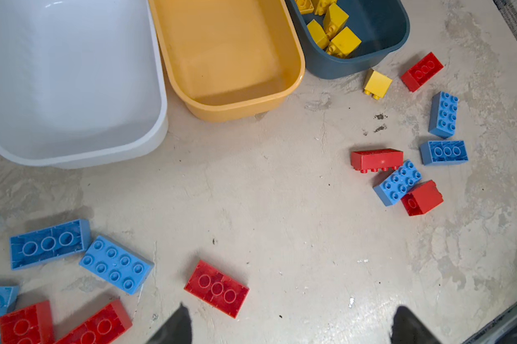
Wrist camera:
<question>Using column numbers that increase to the right, is the column of the yellow brick at [376, 84] the smaller number compared with the lone red brick at [217, 289]?</question>
<answer>no</answer>
<question>Which direction, left or right in the image, do you nudge the lone red brick at [217, 289] to move it nearer the yellow brick at [376, 84]?</question>
<answer>right</answer>
